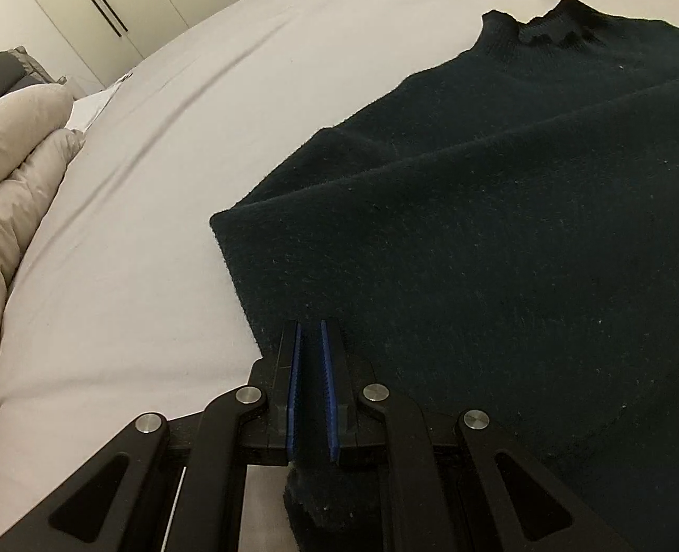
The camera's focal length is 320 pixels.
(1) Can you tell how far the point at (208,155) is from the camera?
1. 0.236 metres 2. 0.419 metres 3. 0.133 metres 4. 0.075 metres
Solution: 1.
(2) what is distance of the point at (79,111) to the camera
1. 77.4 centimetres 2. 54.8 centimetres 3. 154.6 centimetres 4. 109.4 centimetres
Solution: 1.
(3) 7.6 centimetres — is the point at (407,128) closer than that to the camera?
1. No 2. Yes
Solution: 1.
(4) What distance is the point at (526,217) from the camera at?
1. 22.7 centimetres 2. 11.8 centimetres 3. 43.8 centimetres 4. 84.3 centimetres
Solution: 2.
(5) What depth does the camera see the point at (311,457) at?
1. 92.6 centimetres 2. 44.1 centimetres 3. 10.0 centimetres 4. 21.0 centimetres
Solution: 3.
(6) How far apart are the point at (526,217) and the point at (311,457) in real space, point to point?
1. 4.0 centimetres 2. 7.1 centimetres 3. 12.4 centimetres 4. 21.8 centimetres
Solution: 3.
